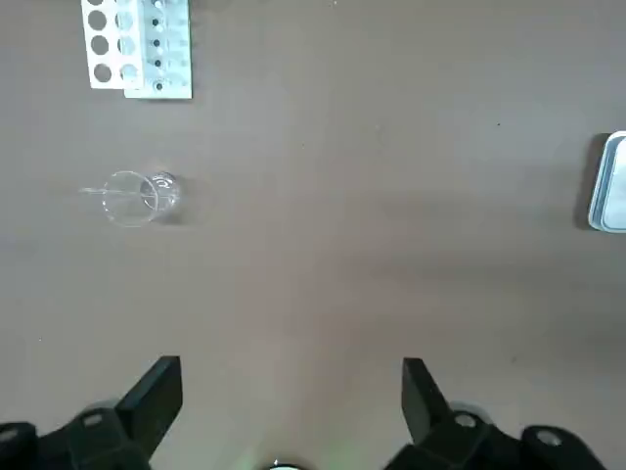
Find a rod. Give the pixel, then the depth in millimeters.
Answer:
(106, 191), 609 millimeters

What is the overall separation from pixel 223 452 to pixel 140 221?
45.8 centimetres

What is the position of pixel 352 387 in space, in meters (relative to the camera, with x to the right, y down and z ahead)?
(0.068, 0.262, 0.676)

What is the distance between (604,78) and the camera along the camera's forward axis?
556 mm

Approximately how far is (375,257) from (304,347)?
7.89 inches

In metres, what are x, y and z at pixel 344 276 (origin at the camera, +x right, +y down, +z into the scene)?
(0.050, 0.060, 0.632)

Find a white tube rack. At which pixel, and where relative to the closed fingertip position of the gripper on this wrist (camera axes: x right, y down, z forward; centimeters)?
(137, 49), offset (-21.5, -29.1, 31.8)

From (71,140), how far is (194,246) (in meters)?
0.25

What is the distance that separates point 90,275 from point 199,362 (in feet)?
0.78

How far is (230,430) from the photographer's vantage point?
0.70 meters

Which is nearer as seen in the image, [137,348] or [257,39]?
[257,39]

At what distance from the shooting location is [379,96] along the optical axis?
56.9cm

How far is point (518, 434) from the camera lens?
68.8cm

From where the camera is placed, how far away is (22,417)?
0.71 metres

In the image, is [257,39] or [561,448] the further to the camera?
[257,39]

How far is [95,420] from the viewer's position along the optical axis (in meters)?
0.10

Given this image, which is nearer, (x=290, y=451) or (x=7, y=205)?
(x=7, y=205)

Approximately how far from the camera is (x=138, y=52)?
47.4cm

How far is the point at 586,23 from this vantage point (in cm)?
54.0
